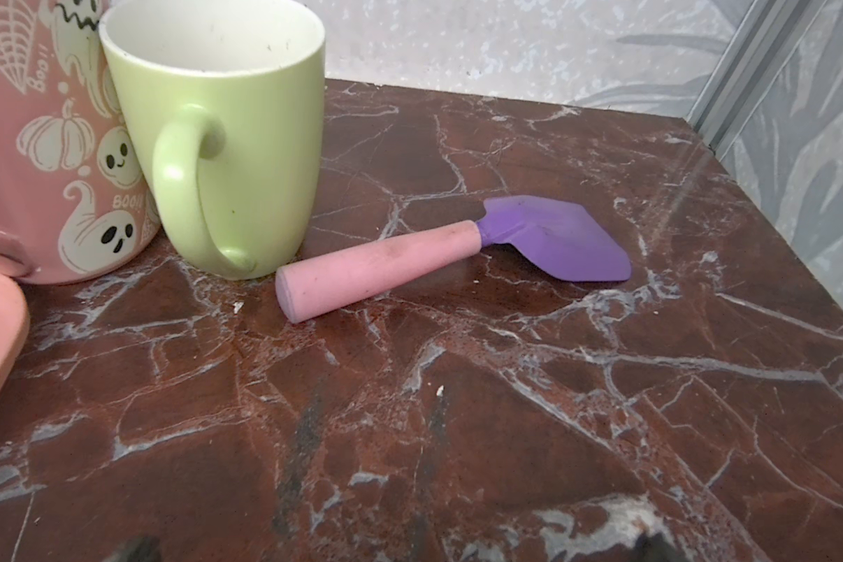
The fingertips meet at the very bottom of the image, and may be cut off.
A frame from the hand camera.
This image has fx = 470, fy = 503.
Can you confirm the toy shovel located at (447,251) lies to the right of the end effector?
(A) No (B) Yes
(B)
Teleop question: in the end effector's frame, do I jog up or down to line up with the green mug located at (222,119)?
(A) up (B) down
(A)
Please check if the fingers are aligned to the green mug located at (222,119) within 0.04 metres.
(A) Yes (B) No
(B)
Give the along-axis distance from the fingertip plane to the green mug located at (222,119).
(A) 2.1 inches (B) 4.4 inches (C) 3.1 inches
(B)
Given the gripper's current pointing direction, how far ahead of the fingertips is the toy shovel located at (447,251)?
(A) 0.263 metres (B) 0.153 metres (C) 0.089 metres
(B)
